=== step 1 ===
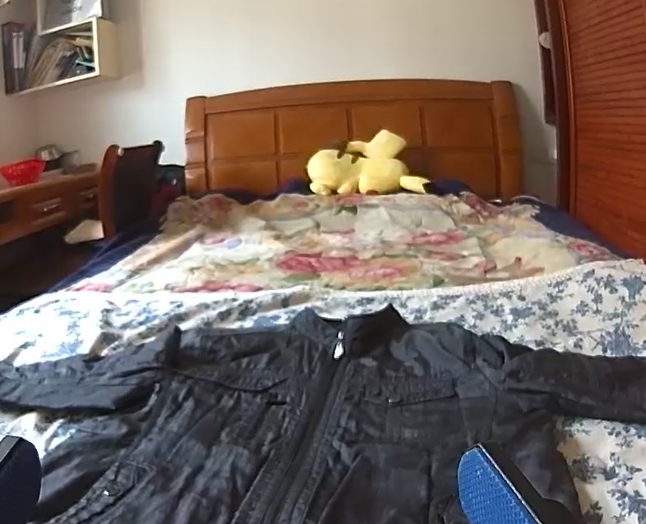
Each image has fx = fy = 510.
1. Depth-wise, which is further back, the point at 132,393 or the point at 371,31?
The point at 371,31.
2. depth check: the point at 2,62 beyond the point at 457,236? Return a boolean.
True
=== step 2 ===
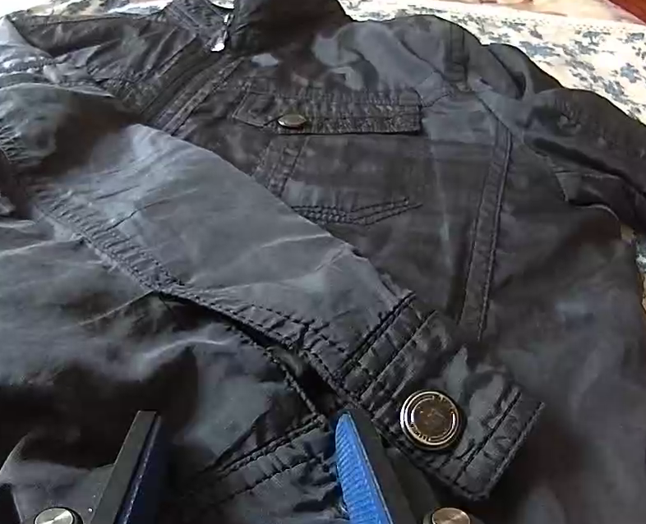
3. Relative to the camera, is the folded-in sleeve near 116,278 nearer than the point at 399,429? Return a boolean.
False
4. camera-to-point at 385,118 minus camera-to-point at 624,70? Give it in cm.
-18 cm.
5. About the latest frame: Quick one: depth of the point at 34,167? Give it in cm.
21 cm.
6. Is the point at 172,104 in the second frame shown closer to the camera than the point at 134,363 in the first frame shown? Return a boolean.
True
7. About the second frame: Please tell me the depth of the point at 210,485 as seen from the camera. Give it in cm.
10 cm.
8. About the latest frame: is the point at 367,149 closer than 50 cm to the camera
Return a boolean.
True
